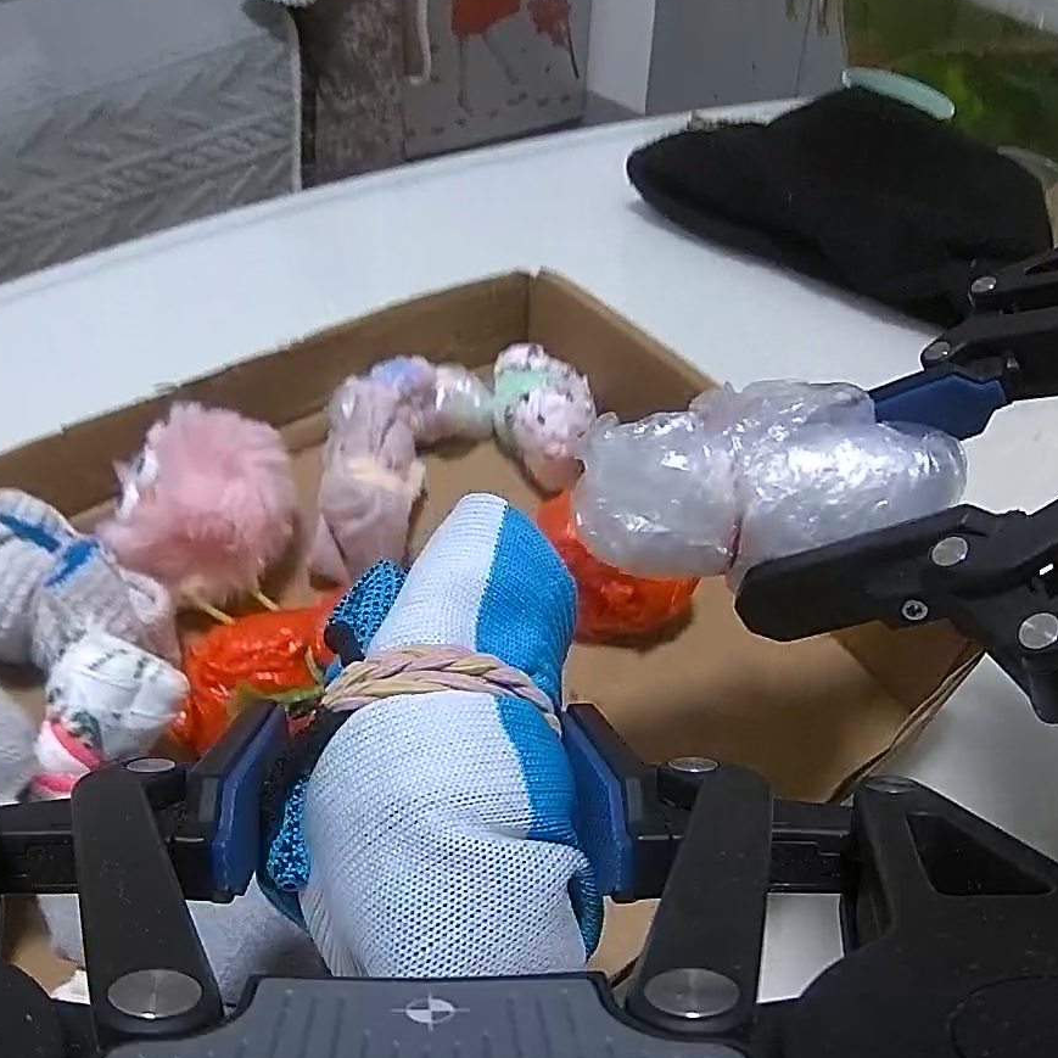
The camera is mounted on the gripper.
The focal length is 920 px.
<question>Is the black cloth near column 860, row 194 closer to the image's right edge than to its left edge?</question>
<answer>yes</answer>
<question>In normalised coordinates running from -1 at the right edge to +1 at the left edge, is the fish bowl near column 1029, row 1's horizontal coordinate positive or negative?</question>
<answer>negative</answer>
